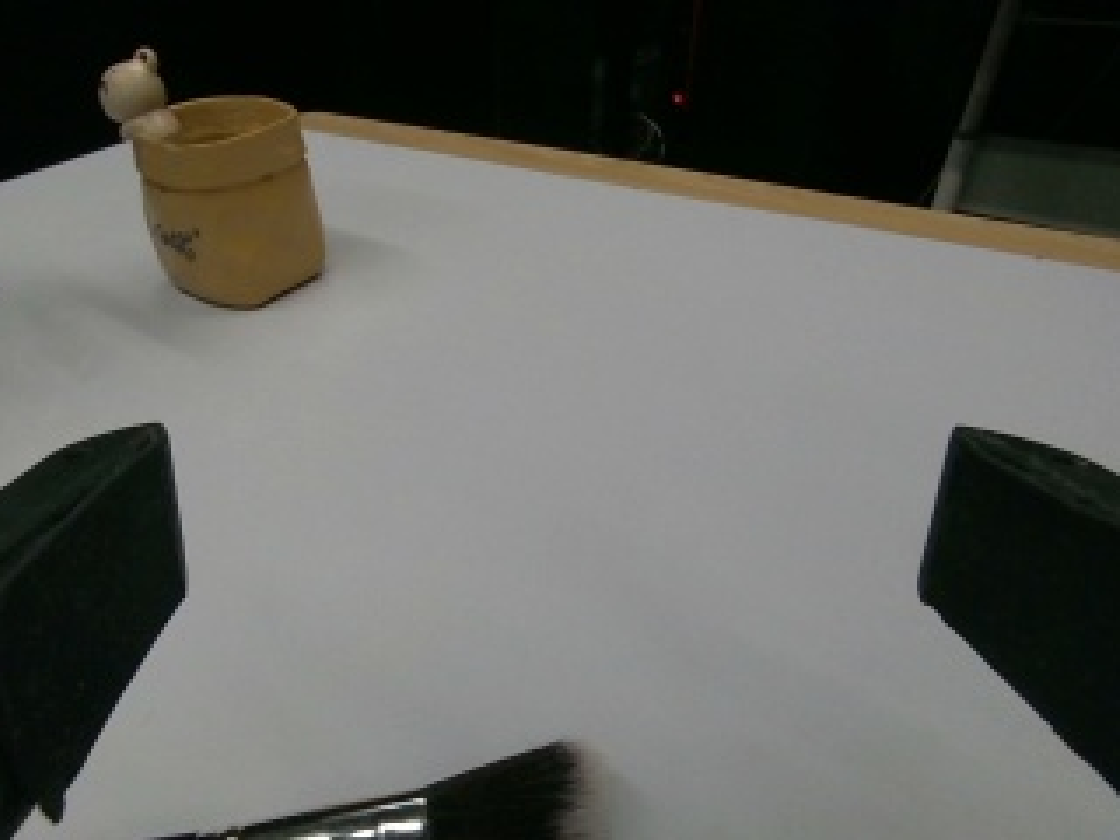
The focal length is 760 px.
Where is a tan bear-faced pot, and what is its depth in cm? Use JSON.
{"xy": [229, 197], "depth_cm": 32.1}
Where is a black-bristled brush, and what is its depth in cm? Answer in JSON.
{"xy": [477, 799], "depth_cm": 14.6}
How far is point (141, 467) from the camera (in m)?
0.082
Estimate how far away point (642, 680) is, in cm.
18.1
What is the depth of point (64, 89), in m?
1.015
